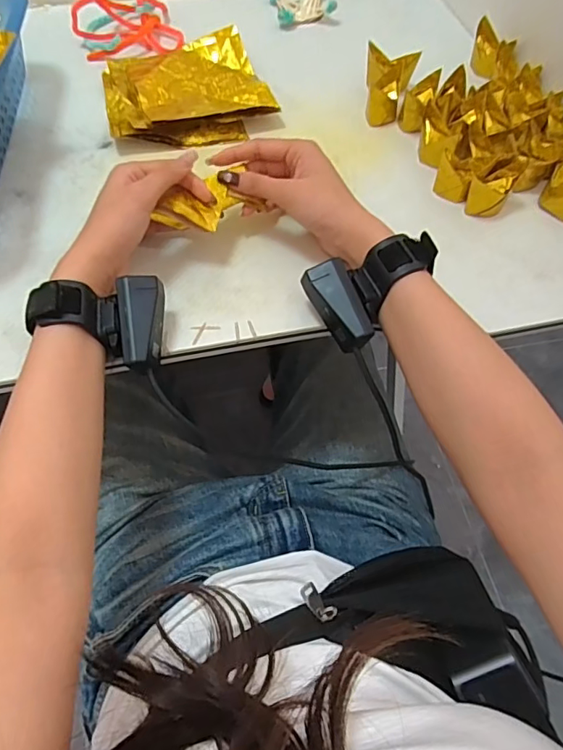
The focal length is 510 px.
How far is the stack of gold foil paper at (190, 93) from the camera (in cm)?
56.0
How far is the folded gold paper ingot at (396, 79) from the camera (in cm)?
56.1
